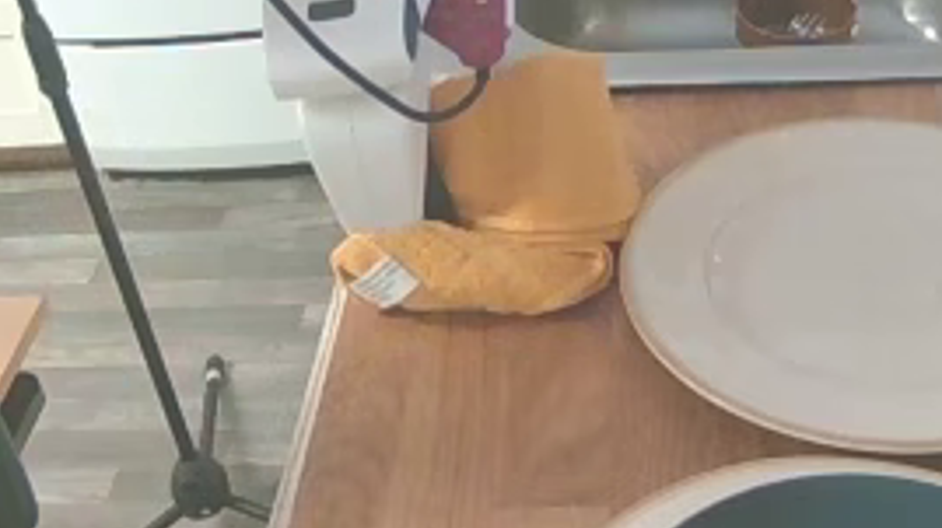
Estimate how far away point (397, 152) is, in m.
0.61
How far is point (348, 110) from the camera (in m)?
0.60
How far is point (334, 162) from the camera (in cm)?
61.0
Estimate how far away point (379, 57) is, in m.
0.59
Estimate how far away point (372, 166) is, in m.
0.61
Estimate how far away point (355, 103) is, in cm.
60.3
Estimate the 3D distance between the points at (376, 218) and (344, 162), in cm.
3.5
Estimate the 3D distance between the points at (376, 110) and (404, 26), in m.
0.04
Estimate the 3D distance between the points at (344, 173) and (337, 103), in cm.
3.3
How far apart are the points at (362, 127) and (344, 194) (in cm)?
3.7
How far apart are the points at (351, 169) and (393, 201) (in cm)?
2.6
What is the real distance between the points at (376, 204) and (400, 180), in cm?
1.9
